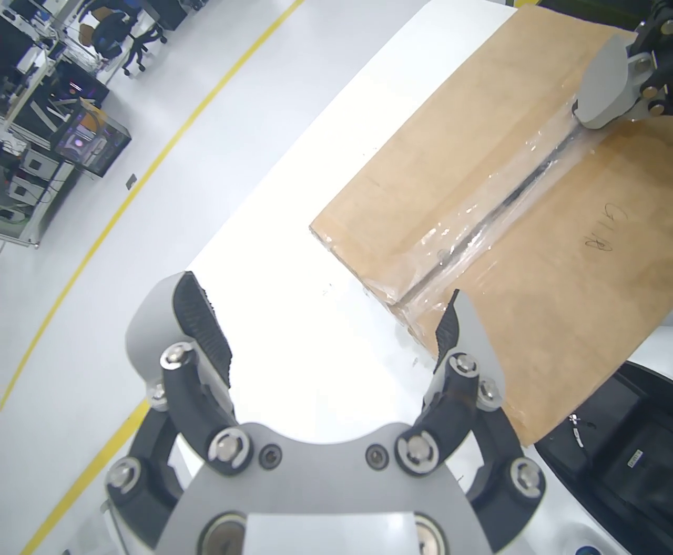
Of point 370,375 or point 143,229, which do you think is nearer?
point 370,375

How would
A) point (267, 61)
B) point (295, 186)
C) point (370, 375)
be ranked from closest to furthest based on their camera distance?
point (370, 375), point (295, 186), point (267, 61)

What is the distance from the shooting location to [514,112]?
197 mm

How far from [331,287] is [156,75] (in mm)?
3143

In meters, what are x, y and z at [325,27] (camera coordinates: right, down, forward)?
(-0.016, -1.578, 1.481)

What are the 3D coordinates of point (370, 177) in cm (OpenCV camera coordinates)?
(4.0, -9.5, 23.5)

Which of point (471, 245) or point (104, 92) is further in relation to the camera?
point (104, 92)

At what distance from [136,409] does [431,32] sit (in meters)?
1.937

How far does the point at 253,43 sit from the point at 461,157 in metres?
2.323

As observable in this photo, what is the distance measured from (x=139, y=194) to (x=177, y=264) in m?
0.827

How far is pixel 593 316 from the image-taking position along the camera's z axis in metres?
0.150

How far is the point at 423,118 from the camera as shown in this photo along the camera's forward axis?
22.8 cm

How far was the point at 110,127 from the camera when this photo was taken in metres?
1.959

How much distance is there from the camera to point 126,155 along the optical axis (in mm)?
2033

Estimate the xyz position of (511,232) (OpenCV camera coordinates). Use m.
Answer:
(0.135, -0.034, 0.179)

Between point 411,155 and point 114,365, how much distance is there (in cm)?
197.8

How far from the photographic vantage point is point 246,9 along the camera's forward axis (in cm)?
192.2

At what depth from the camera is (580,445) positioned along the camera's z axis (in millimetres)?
492

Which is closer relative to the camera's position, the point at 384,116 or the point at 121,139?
the point at 384,116

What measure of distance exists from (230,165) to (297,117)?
1.587 feet

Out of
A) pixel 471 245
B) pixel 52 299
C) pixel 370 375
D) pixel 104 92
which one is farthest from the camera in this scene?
pixel 104 92

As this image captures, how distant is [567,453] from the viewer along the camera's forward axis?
19.73 inches

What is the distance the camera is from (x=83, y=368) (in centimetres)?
159.2
